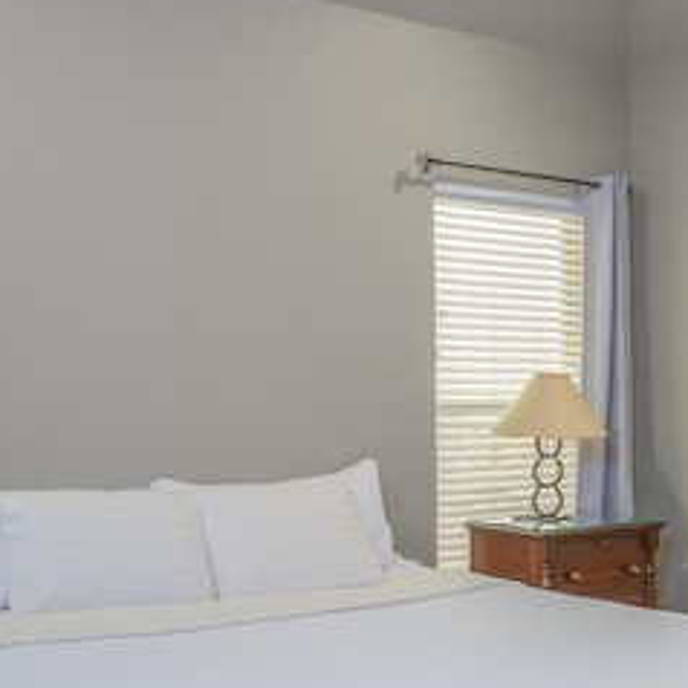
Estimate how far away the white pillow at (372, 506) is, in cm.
369.7
